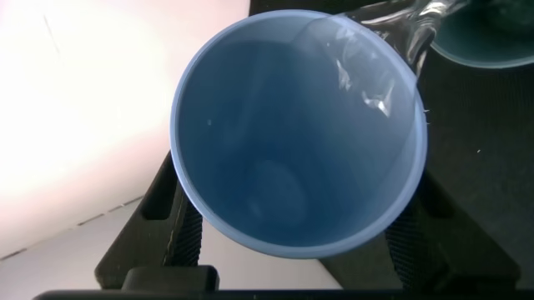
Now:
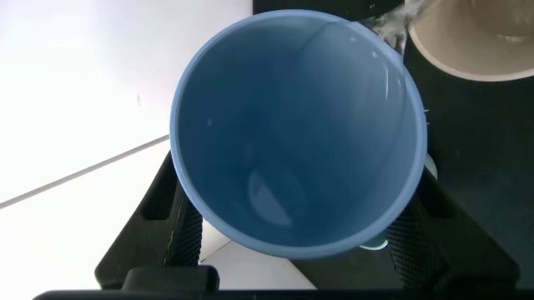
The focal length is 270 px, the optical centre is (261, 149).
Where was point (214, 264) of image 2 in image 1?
hidden
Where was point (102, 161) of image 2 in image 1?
out of view
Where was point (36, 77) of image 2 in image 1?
out of view
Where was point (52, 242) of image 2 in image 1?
out of view
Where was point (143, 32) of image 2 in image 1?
out of view
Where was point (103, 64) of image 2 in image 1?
out of view
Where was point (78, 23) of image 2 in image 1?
out of view
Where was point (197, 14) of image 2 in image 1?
out of view
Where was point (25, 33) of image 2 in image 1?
out of view
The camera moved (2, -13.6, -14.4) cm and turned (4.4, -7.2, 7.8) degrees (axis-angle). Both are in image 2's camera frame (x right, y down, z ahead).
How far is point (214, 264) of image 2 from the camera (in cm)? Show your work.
In image 1: hidden, so can't triangulate
Estimated depth ≈ 66.9 cm
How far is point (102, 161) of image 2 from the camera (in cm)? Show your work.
In image 1: out of view, so can't triangulate
Estimated depth ≈ 38.7 cm
